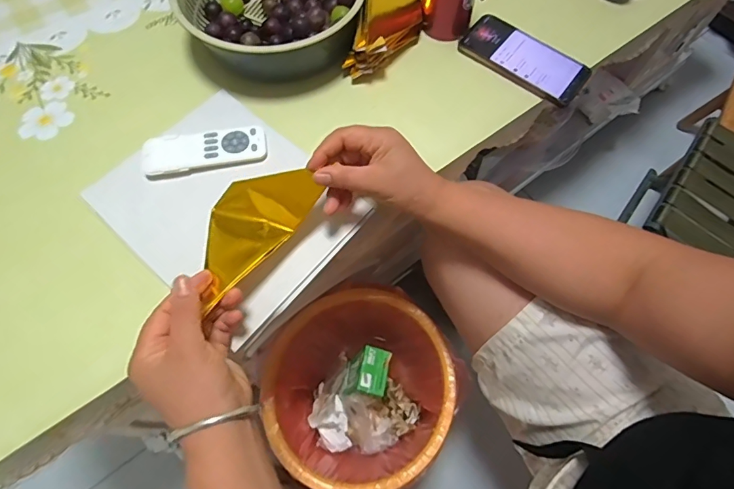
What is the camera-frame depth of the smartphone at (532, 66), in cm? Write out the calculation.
Edges: (468, 30), (580, 91)
True size across the view ≈ 16.3 cm
Size in the image = √((580 − 468)² + (91 − 30)²) = 128 px
Focal length ≈ 450 px
Depth = focal length × true size ÷ size in the image = 450 × 16.3 ÷ 128 = 57.3 cm
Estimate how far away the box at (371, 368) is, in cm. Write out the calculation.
Edges: (375, 346), (368, 395)
True size across the view ≈ 7.1 cm
Size in the image = √((375 − 368)² + (395 − 346)²) = 49 px
Depth = focal length × true size ÷ size in the image = 450 × 7.1 ÷ 49 = 65.2 cm
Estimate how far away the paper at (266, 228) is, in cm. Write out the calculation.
Edges: (201, 305), (324, 187)
True size across the view ≈ 16.2 cm
Size in the image = √((324 − 201)² + (305 − 187)²) = 170 px
Depth = focal length × true size ÷ size in the image = 450 × 16.2 ÷ 170 = 42.9 cm
